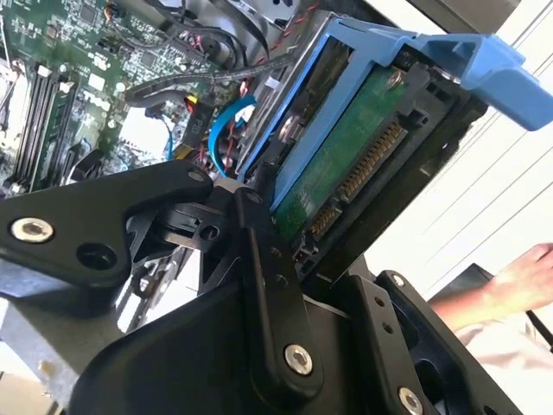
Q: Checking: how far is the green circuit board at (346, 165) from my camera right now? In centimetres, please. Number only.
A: 10.2
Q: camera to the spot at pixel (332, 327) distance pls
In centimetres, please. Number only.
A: 8.9
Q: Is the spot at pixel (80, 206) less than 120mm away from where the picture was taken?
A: yep
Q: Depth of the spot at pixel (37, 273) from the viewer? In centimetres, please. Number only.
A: 6.0
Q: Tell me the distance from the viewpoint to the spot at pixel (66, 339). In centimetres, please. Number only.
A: 6.2
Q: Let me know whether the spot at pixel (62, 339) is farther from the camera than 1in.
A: yep
